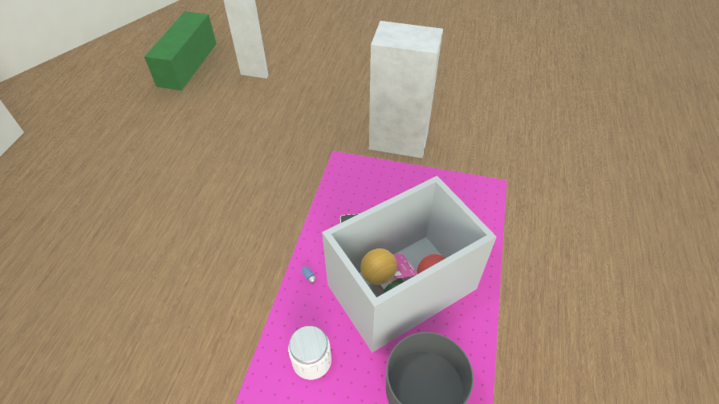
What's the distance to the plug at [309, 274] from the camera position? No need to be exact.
46 inches
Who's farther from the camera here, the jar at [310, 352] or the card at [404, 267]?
The card
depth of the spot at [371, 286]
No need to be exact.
46 inches
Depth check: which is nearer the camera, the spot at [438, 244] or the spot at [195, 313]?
The spot at [438, 244]
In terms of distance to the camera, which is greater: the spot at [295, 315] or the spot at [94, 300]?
The spot at [94, 300]
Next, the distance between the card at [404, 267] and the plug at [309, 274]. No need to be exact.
9 inches
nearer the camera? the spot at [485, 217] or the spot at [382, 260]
The spot at [382, 260]
